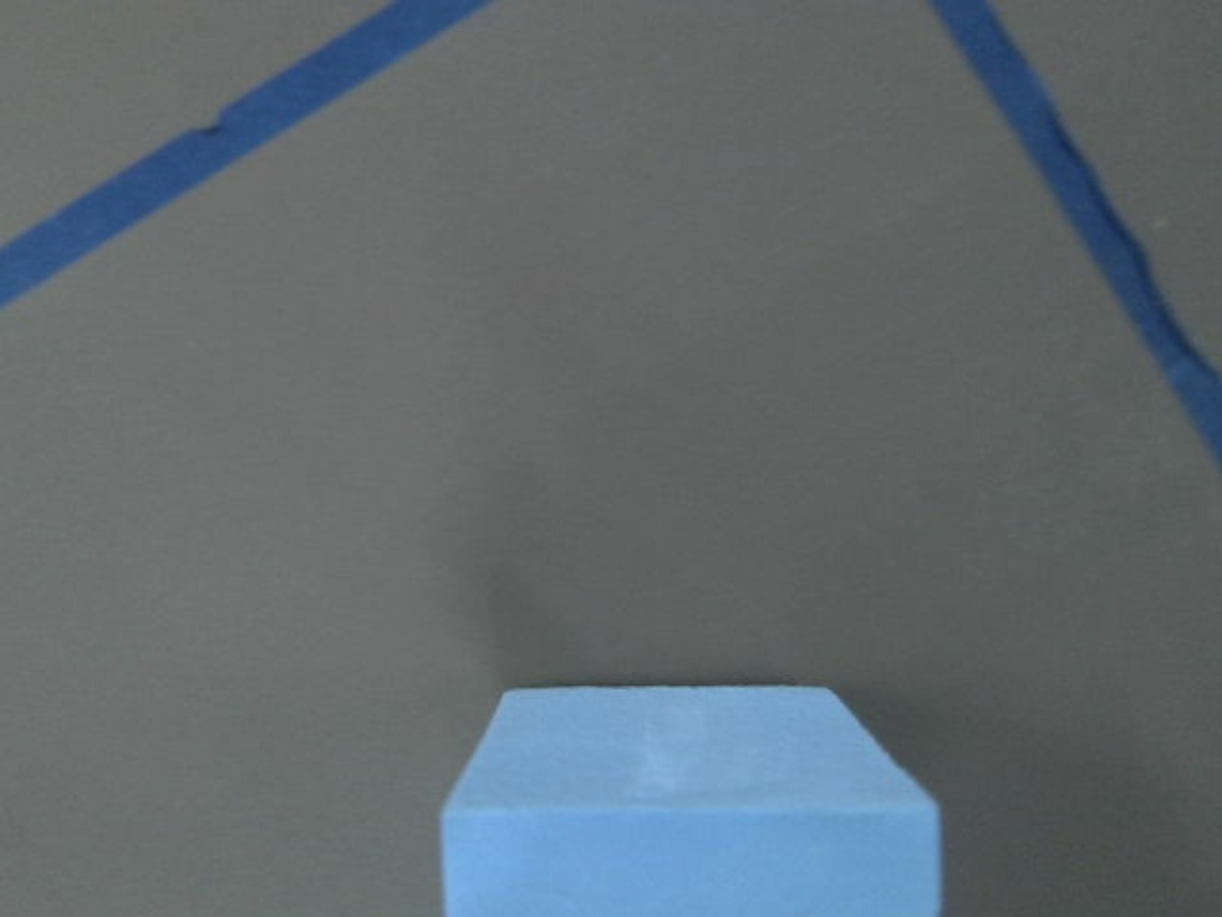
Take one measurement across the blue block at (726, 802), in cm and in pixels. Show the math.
Physical span: about 6.5 cm
Edge pixels: (447, 802), (934, 802)
Span in the image = 934 - 447 = 487 px
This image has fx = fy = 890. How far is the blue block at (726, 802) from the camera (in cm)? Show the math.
Depth = focal length * physical span / span in the image = 890 * 6.5 / 487 = 11.9 cm
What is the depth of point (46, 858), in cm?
17.4
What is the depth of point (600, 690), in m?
0.173
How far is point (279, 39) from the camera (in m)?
0.174
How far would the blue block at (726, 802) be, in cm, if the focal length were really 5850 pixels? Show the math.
Depth = focal length * physical span / span in the image = 5850 * 6.5 / 487 = 78.1 cm
